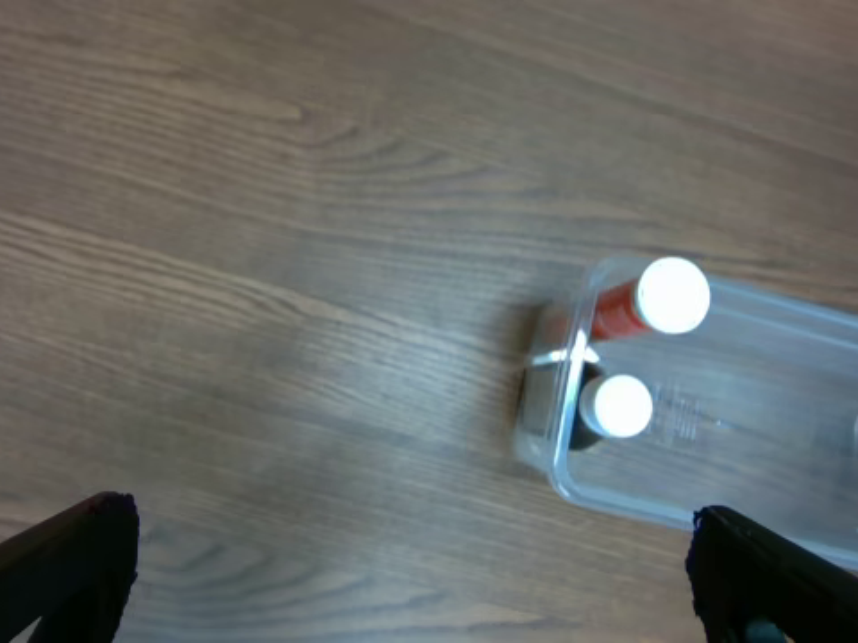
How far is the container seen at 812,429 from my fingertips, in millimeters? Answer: About 440 mm from the container seen at 812,429.
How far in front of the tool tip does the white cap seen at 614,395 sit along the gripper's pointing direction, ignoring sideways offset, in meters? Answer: 0.164 m more.
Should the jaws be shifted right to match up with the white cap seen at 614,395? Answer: Yes.
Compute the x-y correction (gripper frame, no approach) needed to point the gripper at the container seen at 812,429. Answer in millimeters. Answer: Aligning the claw with the container seen at 812,429 in gripper coordinates takes 293 mm right and 183 mm down.
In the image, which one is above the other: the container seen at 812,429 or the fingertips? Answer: In the image, the container seen at 812,429 is above the fingertips.
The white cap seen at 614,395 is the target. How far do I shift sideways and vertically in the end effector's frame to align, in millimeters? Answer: It's 98 mm right and 82 mm down in the gripper's frame.
